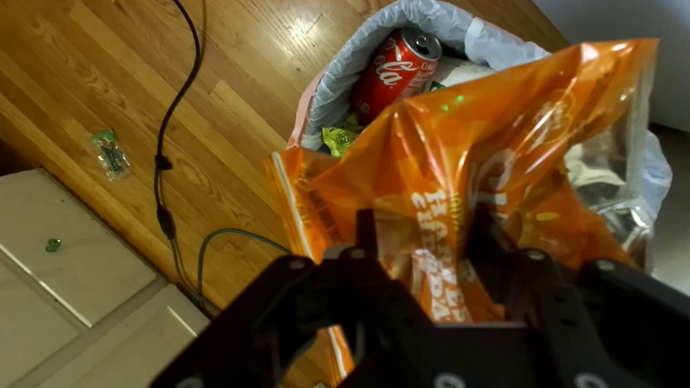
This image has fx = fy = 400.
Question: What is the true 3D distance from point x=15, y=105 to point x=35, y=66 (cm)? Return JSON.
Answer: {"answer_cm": 14.9}

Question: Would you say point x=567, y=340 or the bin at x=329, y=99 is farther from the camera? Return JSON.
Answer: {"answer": "bin at x=329, y=99"}

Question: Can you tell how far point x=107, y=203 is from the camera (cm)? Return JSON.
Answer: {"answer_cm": 118.8}

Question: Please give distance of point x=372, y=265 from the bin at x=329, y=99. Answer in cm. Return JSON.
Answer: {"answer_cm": 33.4}

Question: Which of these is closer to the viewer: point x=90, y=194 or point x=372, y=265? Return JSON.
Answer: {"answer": "point x=372, y=265"}

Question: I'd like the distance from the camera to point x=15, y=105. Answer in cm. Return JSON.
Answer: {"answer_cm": 114.8}

